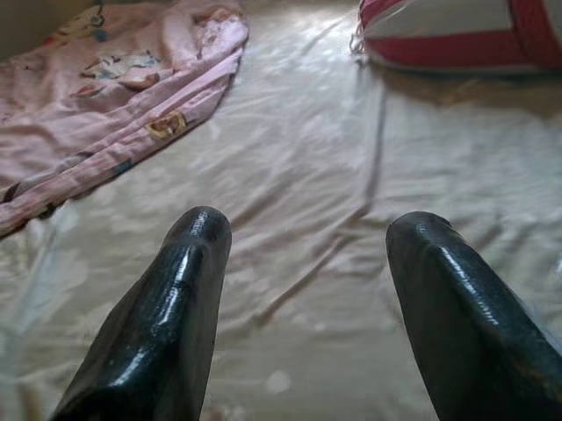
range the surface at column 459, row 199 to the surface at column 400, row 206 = 79 millimeters.
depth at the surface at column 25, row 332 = 382 millimeters.
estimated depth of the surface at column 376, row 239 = 434 millimeters.
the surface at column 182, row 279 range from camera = 66 millimeters.
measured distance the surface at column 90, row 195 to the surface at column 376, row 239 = 432 millimeters.
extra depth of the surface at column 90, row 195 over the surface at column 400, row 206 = 78 millimeters.
